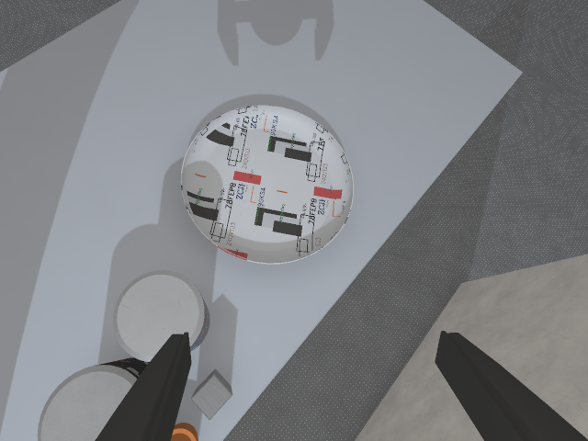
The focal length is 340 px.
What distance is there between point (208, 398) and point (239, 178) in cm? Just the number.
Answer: 24.1
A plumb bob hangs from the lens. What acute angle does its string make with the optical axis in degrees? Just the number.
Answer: 22
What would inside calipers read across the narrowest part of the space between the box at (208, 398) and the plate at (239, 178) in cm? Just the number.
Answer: 11.2
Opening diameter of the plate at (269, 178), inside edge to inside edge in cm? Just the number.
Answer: 20.1
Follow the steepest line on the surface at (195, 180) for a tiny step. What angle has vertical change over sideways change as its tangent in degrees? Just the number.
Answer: 28
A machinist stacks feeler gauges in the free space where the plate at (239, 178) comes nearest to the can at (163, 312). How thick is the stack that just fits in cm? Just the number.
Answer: 5.1
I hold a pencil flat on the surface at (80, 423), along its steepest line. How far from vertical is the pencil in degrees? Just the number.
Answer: 90
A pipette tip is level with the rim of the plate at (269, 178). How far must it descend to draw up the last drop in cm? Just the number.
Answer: 2.2
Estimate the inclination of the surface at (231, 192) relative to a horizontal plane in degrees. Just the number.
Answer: 0
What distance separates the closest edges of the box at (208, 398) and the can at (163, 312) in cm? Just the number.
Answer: 2.8
